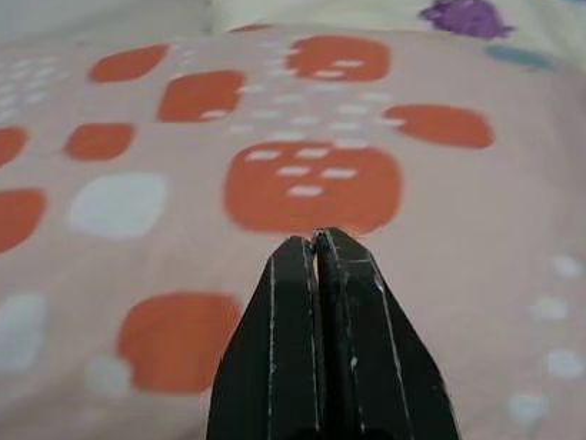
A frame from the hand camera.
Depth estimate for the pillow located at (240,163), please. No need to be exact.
Approximately 33 centimetres.
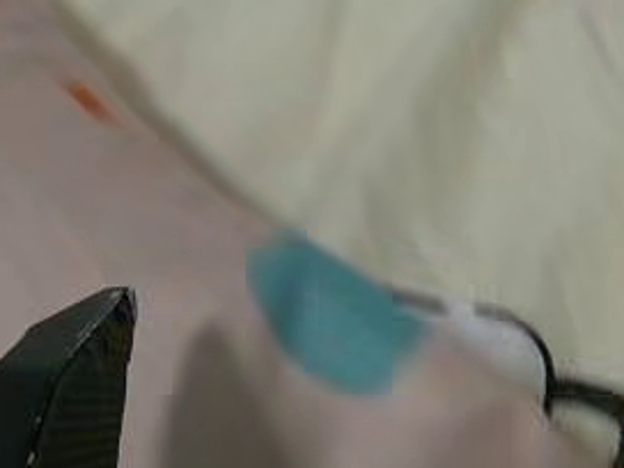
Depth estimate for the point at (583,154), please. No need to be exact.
Approximately 24 centimetres.
